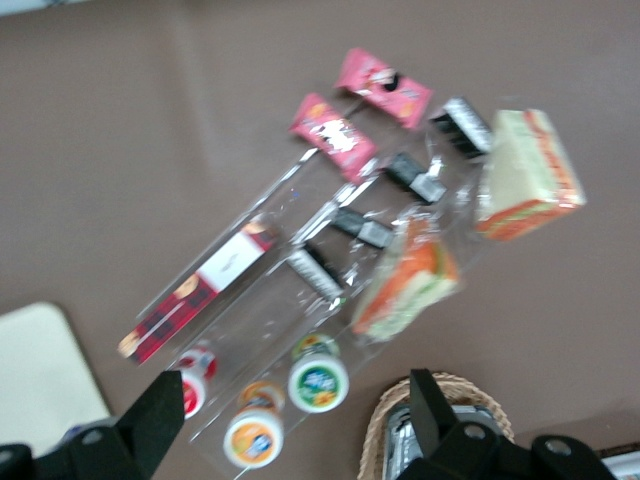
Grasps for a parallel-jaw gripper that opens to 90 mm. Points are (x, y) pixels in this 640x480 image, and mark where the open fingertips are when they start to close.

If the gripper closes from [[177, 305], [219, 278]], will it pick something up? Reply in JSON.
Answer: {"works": false, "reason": "too_narrow"}

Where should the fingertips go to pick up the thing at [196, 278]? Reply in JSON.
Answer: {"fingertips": [[185, 272], [217, 305]]}

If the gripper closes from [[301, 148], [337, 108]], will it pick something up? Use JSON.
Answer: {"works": true}

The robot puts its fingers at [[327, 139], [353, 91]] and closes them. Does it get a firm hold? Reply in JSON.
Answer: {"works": false, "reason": "finger_hits_object"}

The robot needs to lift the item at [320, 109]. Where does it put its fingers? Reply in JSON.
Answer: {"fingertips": [[317, 158], [348, 119]]}

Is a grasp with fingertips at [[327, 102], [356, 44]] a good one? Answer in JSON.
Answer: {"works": false, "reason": "off_balance"}

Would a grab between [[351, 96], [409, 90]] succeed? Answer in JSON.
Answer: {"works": false, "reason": "too_narrow"}

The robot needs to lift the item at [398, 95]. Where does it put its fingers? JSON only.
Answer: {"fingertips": [[368, 120], [392, 66]]}

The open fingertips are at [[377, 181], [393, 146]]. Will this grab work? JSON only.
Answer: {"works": true}

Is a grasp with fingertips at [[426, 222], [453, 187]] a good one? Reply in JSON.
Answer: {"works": false, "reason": "slips"}

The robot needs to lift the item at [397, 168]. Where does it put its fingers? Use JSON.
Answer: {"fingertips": [[395, 197], [422, 163]]}

